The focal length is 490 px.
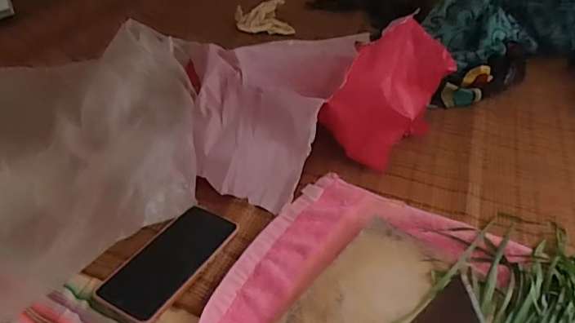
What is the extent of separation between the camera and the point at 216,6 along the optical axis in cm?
109.7

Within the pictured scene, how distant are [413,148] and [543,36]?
0.444 metres

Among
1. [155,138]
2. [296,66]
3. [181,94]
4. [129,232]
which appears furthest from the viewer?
[296,66]

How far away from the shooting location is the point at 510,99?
859 millimetres

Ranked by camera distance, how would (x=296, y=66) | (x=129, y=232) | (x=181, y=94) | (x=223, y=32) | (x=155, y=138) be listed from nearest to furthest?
(x=129, y=232) < (x=155, y=138) < (x=181, y=94) < (x=296, y=66) < (x=223, y=32)

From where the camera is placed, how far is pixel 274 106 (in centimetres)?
67.0

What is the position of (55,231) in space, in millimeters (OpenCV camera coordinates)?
(-240, 72, 511)

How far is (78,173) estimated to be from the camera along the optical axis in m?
0.541

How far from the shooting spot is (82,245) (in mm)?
476

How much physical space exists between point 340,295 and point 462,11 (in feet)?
2.022

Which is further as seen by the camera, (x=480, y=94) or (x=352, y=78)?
(x=480, y=94)

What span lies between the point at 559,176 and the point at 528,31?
39.9 cm

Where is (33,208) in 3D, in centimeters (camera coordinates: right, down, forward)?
(-27.3, 5.0, 53.1)

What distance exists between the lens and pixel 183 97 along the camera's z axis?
642 mm

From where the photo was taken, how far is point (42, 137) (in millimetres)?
653

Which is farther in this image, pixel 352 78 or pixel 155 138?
pixel 352 78

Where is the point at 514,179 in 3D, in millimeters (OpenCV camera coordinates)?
(318, 26, 693)

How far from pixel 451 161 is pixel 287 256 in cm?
31.4

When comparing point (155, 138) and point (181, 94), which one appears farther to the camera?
point (181, 94)

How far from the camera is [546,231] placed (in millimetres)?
623

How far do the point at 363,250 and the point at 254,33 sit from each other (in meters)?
0.599

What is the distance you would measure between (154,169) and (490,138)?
521 mm

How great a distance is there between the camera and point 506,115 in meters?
0.826
